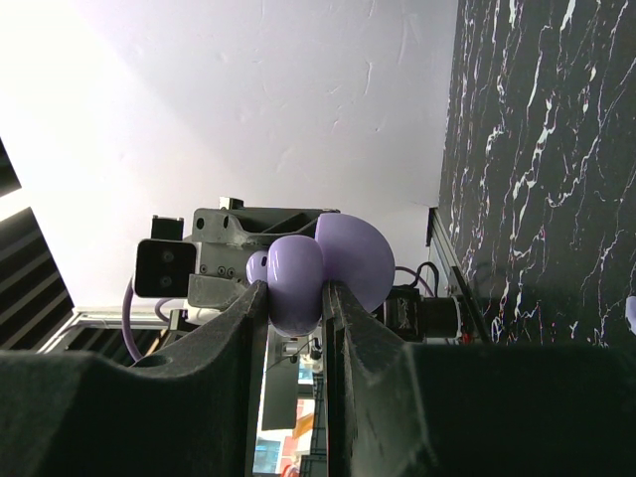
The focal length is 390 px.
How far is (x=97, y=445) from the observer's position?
0.111 ft

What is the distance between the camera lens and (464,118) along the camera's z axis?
1.951 feet

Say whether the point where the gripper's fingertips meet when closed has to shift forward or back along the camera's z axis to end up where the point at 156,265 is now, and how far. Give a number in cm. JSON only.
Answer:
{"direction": "forward", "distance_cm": 13.2}

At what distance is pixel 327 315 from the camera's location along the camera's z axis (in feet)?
0.368

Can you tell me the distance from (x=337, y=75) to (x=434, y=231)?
0.375 meters

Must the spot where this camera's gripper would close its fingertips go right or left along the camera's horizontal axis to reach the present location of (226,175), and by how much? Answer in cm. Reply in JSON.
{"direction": "left", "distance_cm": 19.0}

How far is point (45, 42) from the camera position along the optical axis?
2.416 ft

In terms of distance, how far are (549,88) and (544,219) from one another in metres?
0.112

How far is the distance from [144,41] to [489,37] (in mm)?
598

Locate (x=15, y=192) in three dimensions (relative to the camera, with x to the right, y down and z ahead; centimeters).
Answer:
(-146.3, -24.1, 186.4)

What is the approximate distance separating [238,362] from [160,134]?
0.827 meters

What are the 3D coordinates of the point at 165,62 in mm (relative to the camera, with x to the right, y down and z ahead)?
(-290, -341, 734)

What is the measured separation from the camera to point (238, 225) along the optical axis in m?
0.224

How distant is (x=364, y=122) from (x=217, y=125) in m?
0.294

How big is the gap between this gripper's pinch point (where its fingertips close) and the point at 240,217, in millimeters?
107

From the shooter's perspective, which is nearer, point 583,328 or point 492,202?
point 583,328

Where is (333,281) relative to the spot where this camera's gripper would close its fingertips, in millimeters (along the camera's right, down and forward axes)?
(13, -3, -12)

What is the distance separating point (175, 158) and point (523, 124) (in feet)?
2.218

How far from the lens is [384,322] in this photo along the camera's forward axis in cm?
56.5

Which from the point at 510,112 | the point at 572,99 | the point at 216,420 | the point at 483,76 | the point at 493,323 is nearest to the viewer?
the point at 216,420

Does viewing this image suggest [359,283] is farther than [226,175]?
No

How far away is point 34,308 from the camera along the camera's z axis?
205.1 centimetres

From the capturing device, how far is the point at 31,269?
203.5cm

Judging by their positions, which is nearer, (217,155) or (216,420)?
(216,420)

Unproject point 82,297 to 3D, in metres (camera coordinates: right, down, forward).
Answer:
(-0.639, 0.150, 1.051)

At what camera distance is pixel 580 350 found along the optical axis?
1.37 inches

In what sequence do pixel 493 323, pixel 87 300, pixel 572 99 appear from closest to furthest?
1. pixel 572 99
2. pixel 493 323
3. pixel 87 300
